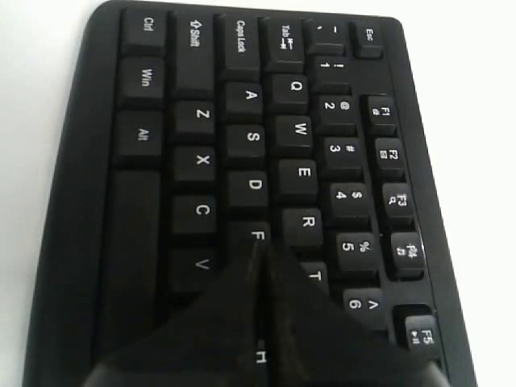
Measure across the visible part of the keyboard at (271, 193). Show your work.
True size ~ 14.1 cm
Endpoints: (52, 193), (435, 193)
Size in the image = 435 - 52 = 383 px
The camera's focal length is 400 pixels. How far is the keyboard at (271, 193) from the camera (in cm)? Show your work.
Depth = focal length * true size / size in the image = 400 * 14.1 / 383 = 14.7 cm
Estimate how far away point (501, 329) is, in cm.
16.3
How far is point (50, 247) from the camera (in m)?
0.131
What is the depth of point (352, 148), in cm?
15.4
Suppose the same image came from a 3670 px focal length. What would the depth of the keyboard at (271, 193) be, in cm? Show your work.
Depth = focal length * true size / size in the image = 3670 * 14.1 / 383 = 135.1 cm
